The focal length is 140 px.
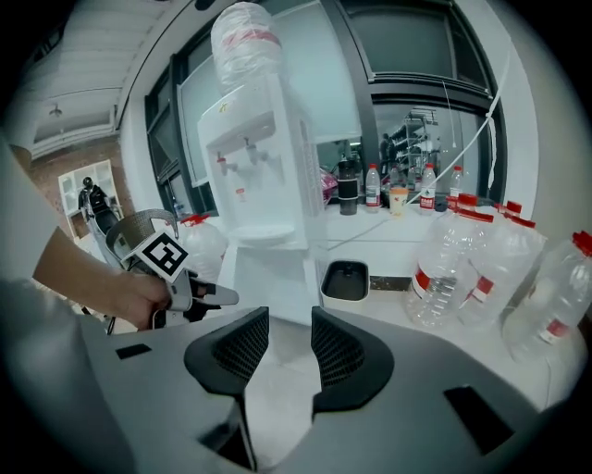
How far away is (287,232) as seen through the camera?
35.9 centimetres

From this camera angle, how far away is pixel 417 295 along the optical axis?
401 millimetres

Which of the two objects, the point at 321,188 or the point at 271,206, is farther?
the point at 321,188

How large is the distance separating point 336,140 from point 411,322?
1019mm

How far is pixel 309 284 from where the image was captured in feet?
1.571

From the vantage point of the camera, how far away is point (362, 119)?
56.3 centimetres

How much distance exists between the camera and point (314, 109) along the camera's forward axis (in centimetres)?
68.0

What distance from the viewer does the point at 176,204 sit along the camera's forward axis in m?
1.636

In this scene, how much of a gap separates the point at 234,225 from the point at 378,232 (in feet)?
1.877

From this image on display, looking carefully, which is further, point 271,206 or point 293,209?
point 271,206

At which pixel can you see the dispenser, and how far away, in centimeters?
[254, 157], 30.2 centimeters

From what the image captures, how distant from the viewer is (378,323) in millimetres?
72

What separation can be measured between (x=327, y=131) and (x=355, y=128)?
0.552ft

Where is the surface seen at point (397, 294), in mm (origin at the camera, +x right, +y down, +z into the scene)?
(511, 287, 574)

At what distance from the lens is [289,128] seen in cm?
26.1

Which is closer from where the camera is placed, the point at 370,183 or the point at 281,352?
the point at 281,352

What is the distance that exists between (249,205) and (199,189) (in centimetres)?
138.2

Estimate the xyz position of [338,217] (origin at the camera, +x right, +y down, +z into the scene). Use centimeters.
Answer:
(21.1, -9.8, 65.5)
